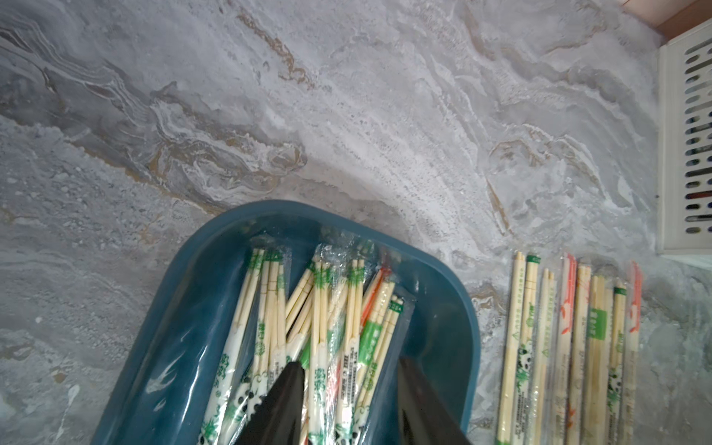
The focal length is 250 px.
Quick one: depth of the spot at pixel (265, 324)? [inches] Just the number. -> 6.4
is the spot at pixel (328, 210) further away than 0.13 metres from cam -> Yes.
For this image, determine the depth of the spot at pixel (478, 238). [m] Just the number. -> 0.220
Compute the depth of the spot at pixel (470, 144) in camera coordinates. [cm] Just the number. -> 22.6
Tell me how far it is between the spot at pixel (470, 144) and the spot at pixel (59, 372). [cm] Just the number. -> 32.2
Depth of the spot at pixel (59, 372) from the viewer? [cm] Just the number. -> 14.0
